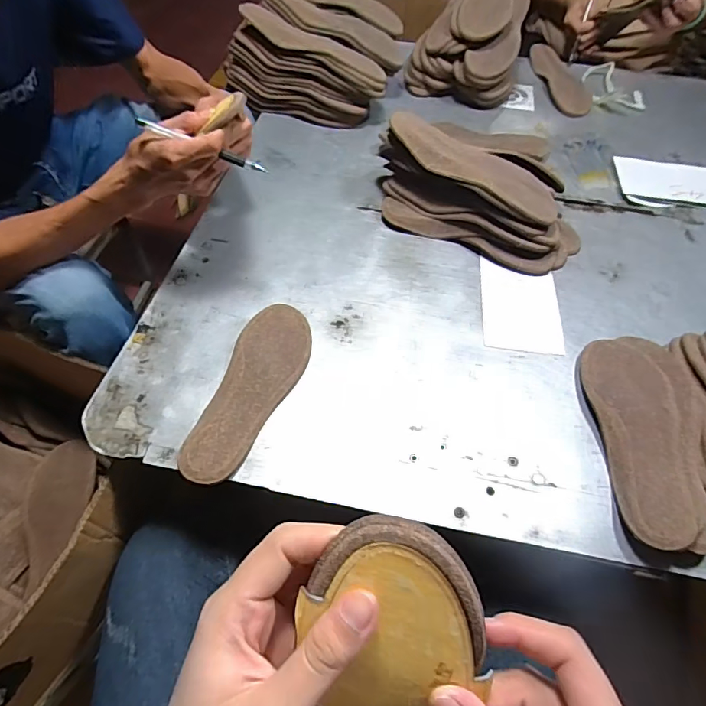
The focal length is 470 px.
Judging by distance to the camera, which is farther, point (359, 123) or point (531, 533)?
point (359, 123)

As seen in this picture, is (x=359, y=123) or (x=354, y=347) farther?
(x=359, y=123)

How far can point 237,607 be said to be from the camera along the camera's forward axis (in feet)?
0.636

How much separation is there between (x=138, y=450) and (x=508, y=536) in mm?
393

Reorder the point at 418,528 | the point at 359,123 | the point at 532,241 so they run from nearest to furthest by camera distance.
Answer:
the point at 418,528 → the point at 532,241 → the point at 359,123

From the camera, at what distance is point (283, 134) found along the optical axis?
83.9 cm

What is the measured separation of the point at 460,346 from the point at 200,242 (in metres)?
0.396

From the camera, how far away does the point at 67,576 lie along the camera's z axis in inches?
19.35

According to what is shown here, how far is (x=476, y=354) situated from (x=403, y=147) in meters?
0.298

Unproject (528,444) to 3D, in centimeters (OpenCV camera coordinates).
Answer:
(19.6, 10.2, 52.0)

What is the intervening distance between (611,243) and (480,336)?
0.916ft

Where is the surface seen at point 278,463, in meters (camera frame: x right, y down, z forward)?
(-0.079, 0.118, 0.499)

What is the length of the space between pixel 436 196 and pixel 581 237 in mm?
235

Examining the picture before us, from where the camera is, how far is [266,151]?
2.644 ft

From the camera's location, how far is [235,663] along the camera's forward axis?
186 millimetres

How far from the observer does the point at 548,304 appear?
62.9cm

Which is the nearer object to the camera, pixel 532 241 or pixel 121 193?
pixel 121 193

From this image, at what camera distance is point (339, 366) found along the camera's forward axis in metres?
0.564

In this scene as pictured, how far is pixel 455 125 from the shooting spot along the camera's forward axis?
0.847m

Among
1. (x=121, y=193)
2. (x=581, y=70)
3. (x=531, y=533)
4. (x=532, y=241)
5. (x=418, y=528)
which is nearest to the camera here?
(x=418, y=528)

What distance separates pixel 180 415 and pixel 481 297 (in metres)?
0.409

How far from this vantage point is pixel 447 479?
49.4cm

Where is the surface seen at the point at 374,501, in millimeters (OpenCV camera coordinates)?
(22, 152, 479)
